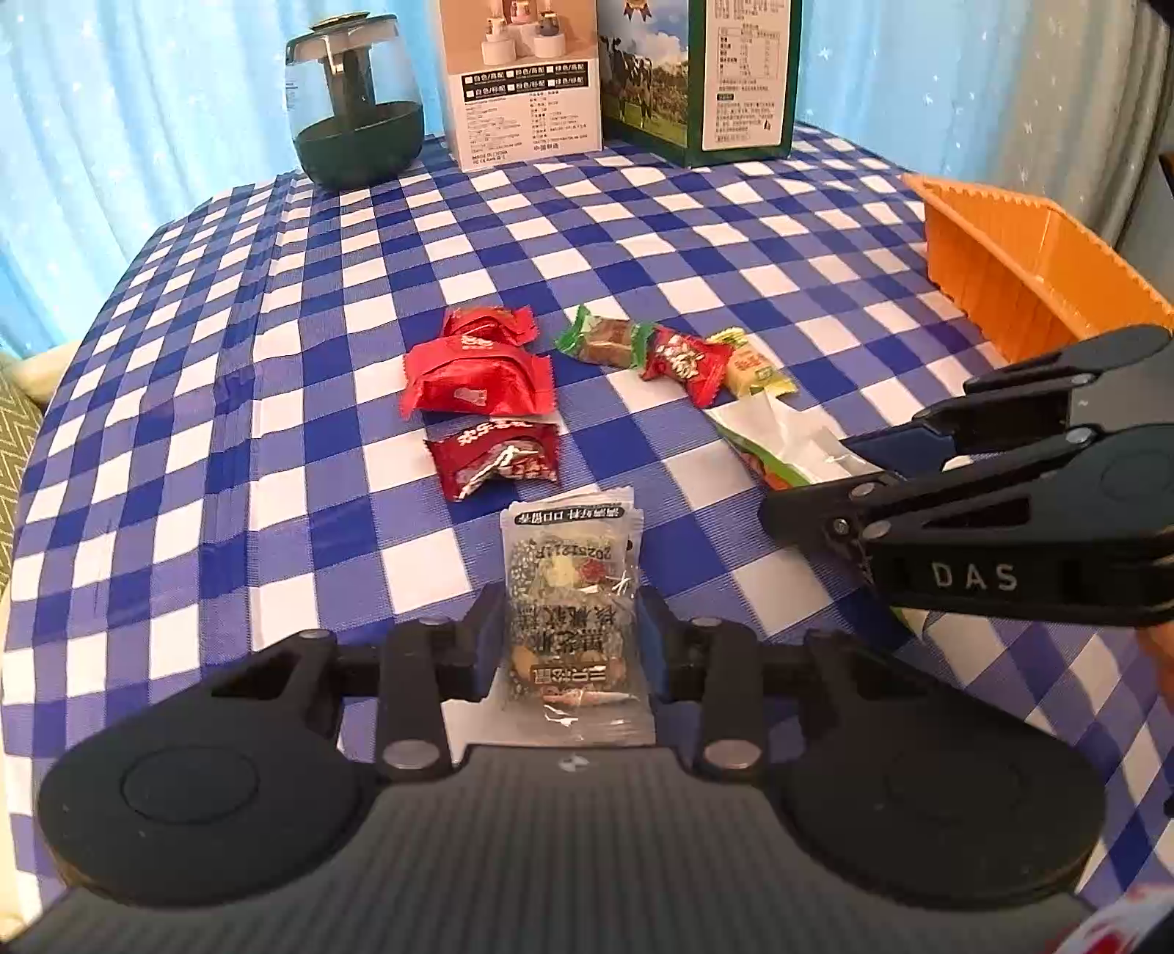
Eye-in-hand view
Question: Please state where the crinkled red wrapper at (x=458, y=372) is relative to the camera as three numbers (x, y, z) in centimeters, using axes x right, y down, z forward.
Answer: (-4.6, -3.7, 21.8)

